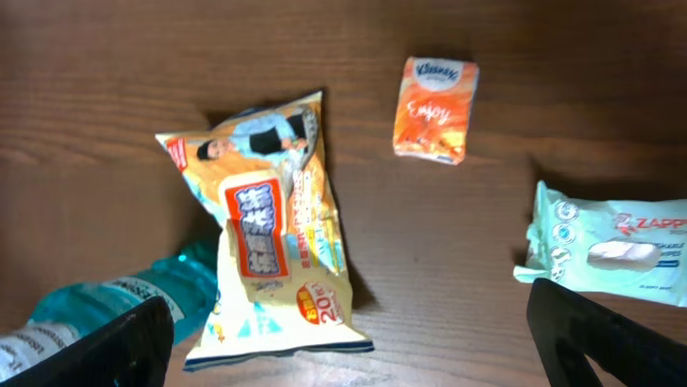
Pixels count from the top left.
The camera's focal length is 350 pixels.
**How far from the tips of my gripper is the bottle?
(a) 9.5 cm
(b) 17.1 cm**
b

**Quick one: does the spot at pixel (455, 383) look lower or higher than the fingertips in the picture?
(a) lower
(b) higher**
a

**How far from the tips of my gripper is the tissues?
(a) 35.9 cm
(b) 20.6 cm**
b

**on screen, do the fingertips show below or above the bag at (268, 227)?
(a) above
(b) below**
b

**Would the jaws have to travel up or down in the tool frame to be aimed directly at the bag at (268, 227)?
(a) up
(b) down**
b

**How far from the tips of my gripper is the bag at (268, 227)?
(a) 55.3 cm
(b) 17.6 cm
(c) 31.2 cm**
b

